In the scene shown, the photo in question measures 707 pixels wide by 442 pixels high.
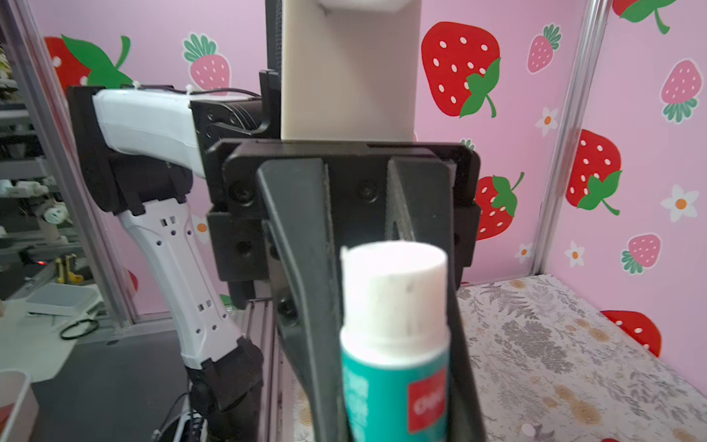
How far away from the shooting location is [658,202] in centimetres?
55.6

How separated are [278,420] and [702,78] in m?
0.84

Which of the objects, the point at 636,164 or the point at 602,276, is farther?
the point at 602,276

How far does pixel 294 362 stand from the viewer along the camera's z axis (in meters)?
0.10

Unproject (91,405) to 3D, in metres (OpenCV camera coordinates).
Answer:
(-0.389, 0.261, 0.537)

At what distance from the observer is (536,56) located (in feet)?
2.20

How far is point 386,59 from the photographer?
11.0 centimetres

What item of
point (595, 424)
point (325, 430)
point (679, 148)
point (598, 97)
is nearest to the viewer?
point (325, 430)

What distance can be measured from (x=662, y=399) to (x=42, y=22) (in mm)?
1097

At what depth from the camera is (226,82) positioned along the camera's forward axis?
60.6 cm

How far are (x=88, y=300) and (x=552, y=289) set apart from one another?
1.05m

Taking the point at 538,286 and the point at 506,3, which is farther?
the point at 538,286

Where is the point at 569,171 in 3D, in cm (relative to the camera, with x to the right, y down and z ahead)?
(52.7, -11.1, 75.8)

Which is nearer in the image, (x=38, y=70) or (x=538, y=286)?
(x=38, y=70)

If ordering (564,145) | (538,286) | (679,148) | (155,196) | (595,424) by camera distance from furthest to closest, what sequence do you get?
(538,286), (564,145), (679,148), (595,424), (155,196)

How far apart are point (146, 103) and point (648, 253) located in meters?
0.80

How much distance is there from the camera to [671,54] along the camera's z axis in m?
0.53

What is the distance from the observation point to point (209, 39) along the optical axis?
58.1 cm

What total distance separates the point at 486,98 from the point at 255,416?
0.69 m

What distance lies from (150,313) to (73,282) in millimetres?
249

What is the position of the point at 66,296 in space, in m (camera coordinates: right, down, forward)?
(-0.600, 0.154, 0.777)

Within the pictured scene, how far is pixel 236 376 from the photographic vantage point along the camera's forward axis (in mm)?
439

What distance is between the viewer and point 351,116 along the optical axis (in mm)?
120
